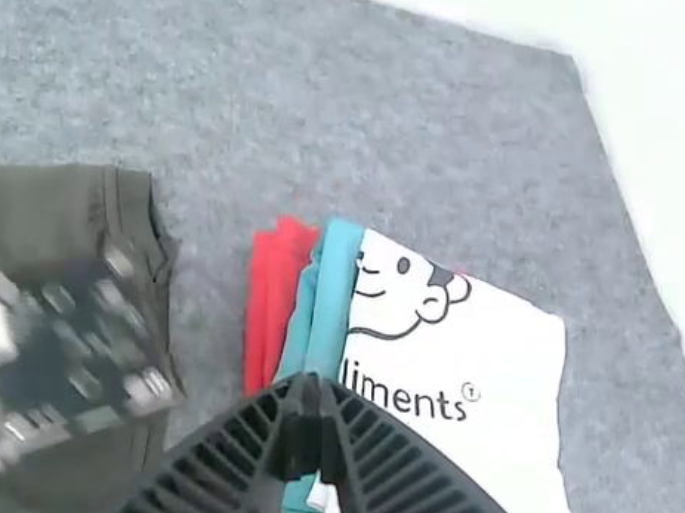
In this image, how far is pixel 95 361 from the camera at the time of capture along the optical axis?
13.8 cm

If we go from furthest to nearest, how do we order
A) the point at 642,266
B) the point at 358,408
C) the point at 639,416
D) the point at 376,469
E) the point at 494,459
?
the point at 642,266, the point at 639,416, the point at 494,459, the point at 358,408, the point at 376,469

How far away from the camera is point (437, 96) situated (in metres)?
0.553

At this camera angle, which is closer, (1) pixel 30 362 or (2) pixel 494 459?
(1) pixel 30 362

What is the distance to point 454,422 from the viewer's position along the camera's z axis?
360 millimetres

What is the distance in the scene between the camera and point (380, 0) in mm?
583

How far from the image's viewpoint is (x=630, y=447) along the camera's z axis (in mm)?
456

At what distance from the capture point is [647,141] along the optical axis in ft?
1.886

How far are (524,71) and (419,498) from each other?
58.7 cm

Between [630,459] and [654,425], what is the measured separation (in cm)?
3.9

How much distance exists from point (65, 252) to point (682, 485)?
1.409ft

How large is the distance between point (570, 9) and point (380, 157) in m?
0.273

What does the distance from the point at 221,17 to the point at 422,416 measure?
0.322 m

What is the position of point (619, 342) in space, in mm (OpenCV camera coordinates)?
(210, 65, 500)

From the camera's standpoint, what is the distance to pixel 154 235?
385 mm

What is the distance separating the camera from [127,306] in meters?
0.144

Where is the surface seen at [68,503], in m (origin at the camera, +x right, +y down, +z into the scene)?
(-0.125, 0.113, 0.305)

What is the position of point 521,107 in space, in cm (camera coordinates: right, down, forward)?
(15.9, -13.3, 59.5)

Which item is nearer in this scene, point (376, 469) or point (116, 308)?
point (376, 469)

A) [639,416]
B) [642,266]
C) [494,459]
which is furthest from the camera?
[642,266]

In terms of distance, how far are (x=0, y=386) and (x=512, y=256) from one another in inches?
16.51

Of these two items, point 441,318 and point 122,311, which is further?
point 441,318

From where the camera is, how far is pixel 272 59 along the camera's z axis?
19.46 inches
